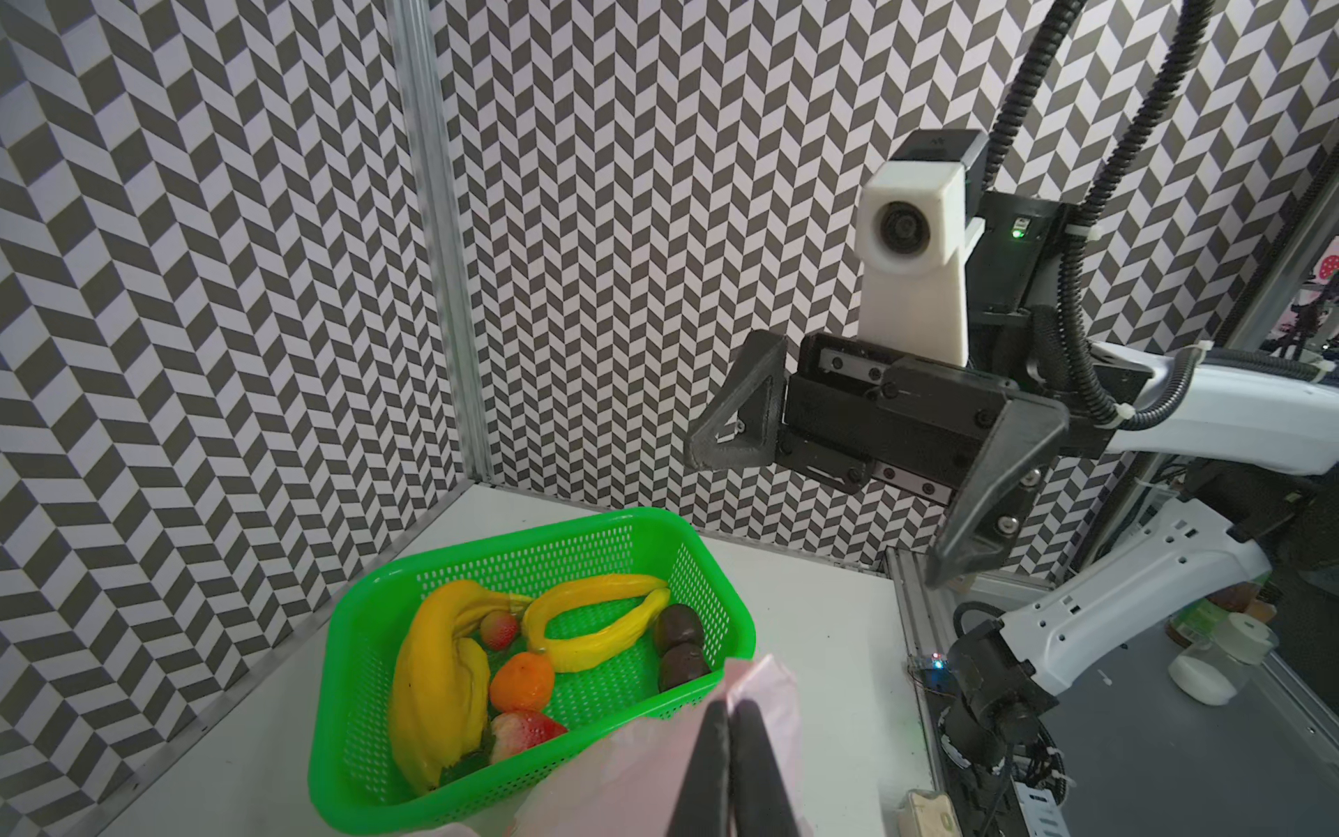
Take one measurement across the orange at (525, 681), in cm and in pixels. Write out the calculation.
Actual span: about 5.9 cm
Edges: (491, 682), (553, 681)
Span in pixels = sqrt((553 - 491)^2 + (682 - 681)^2) = 62 px
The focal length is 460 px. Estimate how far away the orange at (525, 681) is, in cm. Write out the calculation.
Distance from the camera = focal length * actual span / span in pixels = 460 * 5.9 / 62 = 43.8 cm
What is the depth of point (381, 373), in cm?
60.1
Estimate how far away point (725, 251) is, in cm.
60.8
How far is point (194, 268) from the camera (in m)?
0.396
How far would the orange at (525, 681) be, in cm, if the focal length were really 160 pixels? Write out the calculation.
Distance from the camera = focal length * actual span / span in pixels = 160 * 5.9 / 62 = 15.2 cm
